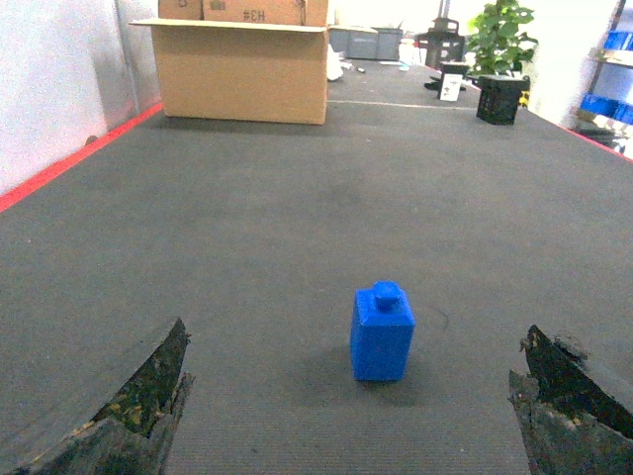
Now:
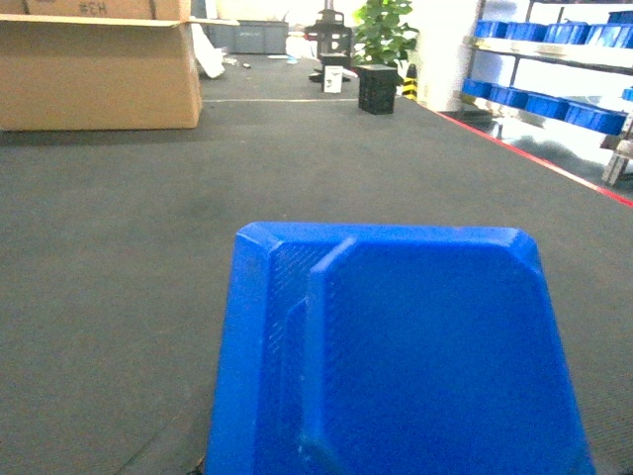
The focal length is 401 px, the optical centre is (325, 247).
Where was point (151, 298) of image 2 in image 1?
[308, 263]
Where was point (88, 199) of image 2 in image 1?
[243, 177]
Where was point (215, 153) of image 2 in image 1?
[344, 148]
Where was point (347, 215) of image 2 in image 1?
[475, 215]
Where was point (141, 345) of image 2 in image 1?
[306, 298]
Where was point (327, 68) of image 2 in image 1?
[447, 76]
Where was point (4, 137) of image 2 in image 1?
[169, 121]
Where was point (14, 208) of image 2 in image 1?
[187, 179]
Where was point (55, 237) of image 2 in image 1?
[223, 205]
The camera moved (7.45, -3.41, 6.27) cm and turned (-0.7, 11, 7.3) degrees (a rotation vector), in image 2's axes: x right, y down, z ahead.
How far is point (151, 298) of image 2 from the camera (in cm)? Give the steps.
Same point in image 1: (308, 263)
Lens distortion: small
Without the rotation = (308, 263) rotated by (0.7, -11, -7.3) degrees = (231, 266)
Disparity in x = 231 - 151 = 80 px
Pixels from centre = 231 - 325 = -94 px
Depth = (focal length × move right - pixels from centre × move ahead) / disparity = (401 × 7.45 - (-94) × 6.27) / 80 = (2987.45 - (-589.38)) / 80 = 3576.83 / 80 = 44.7 cm
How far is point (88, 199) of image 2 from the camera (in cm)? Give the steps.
Same point in image 1: (243, 177)
Lens distortion: small
Without the rotation = (243, 177) rotated by (0.7, -11, -7.3) degrees = (149, 184)
Disparity in x = 149 - 88 = 61 px
Pixels from centre = 149 - 325 = -176 px
Depth = (focal length × move right - pixels from centre × move ahead) / disparity = (401 × 7.45 - (-176) × 6.27) / 61 = (2987.45 - (-1103.52)) / 61 = 4090.97 / 61 = 67.1 cm
